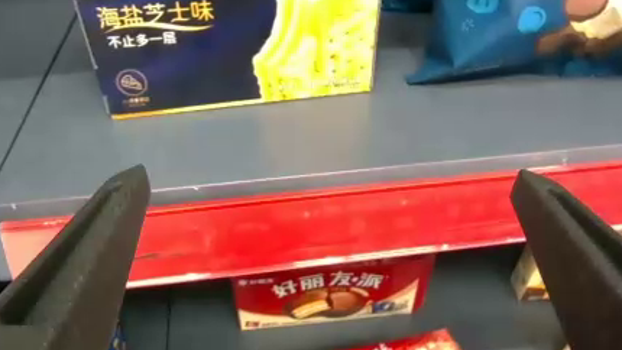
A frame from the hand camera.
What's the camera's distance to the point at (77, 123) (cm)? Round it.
About 28 centimetres.
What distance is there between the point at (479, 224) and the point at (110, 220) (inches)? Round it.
My estimate is 8 inches.
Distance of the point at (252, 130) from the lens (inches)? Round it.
It's 11 inches away.
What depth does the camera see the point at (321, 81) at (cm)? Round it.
Somewhere near 30 centimetres.
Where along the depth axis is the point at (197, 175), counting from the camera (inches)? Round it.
Its depth is about 10 inches.
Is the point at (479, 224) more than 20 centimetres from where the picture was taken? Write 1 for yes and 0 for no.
1
